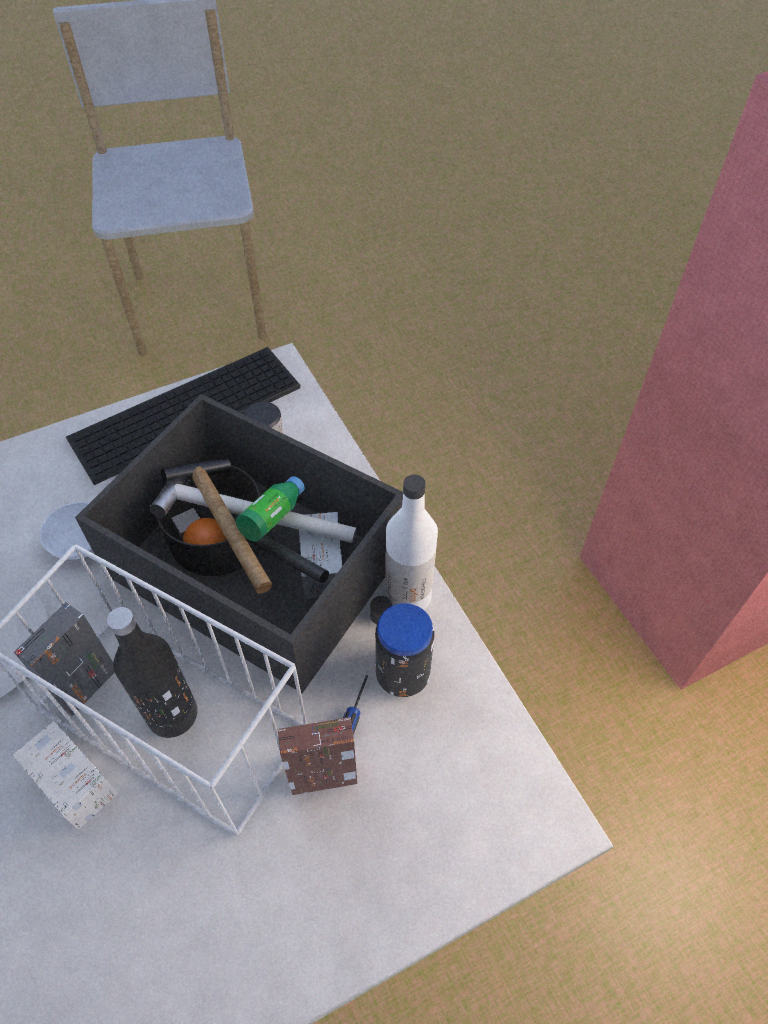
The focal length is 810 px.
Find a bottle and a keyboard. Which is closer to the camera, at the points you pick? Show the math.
Bottle: pixel (411, 548), depth ≈ 116.8 cm
Keyboard: pixel (154, 414), depth ≈ 155.7 cm
Comparison: 116.8 < 155.7
Closer to the camera: bottle
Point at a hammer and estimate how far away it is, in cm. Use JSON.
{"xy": [220, 513], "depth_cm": 126.7}
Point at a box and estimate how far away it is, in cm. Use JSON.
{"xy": [67, 656], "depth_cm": 113.7}
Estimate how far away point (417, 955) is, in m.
1.04
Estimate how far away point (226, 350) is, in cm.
259.3
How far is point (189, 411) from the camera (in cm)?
135.2
